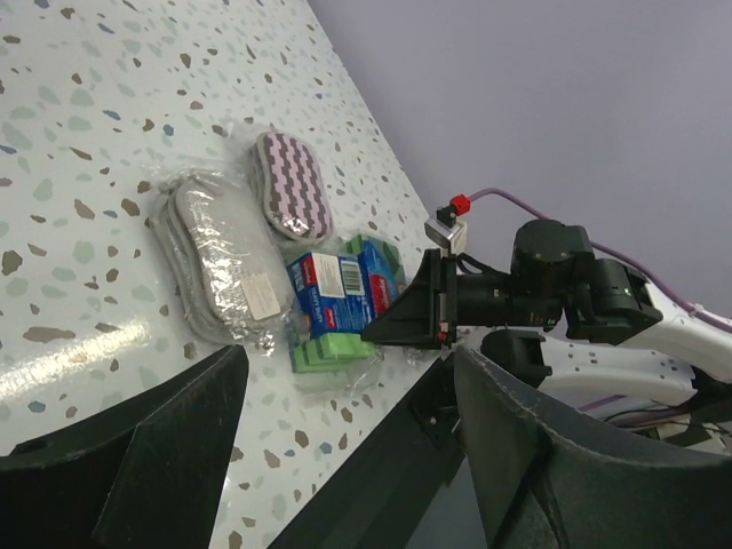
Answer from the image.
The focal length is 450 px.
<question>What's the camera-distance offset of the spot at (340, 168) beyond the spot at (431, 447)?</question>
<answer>approx. 13 cm</answer>
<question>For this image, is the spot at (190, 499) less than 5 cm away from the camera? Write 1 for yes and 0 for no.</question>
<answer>0</answer>
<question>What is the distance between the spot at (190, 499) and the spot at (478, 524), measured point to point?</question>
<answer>approx. 57 cm</answer>
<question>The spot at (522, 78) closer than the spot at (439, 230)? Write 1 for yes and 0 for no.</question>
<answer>0</answer>
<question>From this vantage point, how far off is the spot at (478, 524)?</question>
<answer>approx. 57 cm</answer>
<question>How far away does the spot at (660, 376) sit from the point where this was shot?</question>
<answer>approx. 55 cm</answer>
